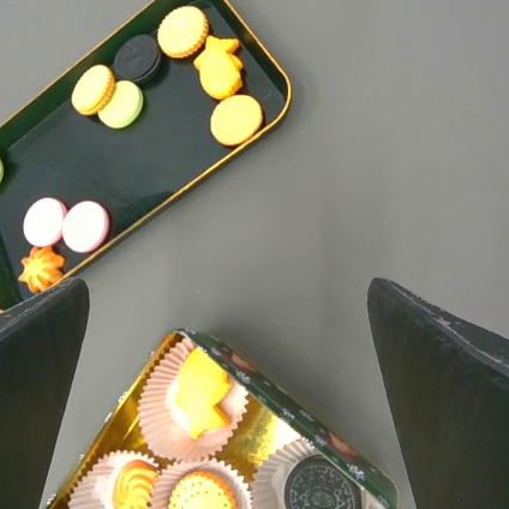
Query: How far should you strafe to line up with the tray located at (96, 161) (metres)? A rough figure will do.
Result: left 0.13
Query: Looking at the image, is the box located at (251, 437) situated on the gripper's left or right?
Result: right
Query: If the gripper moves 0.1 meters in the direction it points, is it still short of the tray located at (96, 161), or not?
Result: Yes
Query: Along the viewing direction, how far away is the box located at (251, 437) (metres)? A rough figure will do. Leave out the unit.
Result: 0.31
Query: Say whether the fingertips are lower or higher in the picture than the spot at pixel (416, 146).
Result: Lower
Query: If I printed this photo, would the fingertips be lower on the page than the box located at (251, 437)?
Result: No
